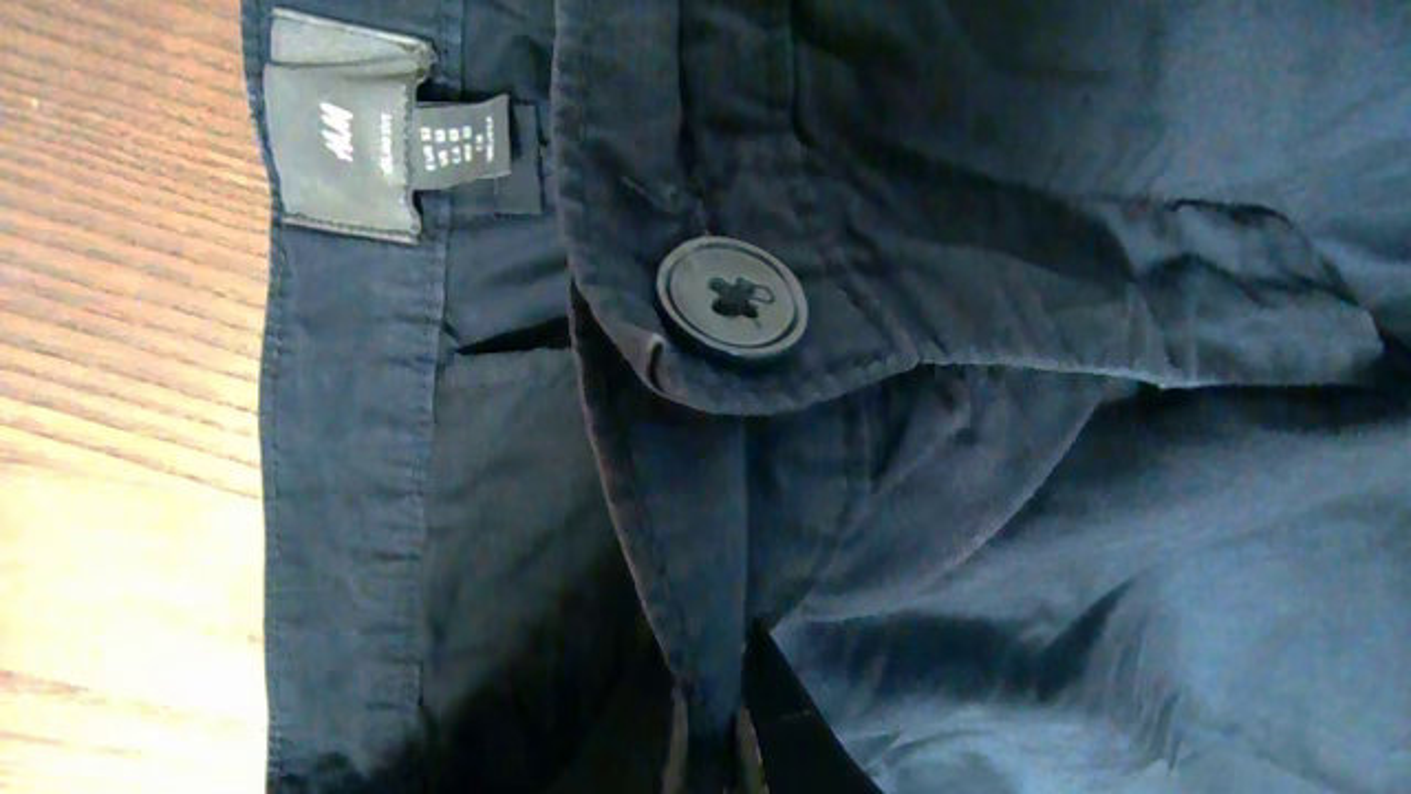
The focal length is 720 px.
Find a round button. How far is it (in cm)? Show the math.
Location: (733, 298)
Edge pixels: (662, 263), (800, 332)
Size in pixels = sqrt((800 - 662)^2 + (332 - 263)^2) = 154 px
Physical size: about 3.2 cm
Depth = focal length * physical size / size in pixels = 720 * 3.2 / 154 = 15.0 cm
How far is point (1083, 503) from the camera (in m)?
0.18
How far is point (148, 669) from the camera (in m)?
0.19
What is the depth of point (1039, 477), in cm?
17.8
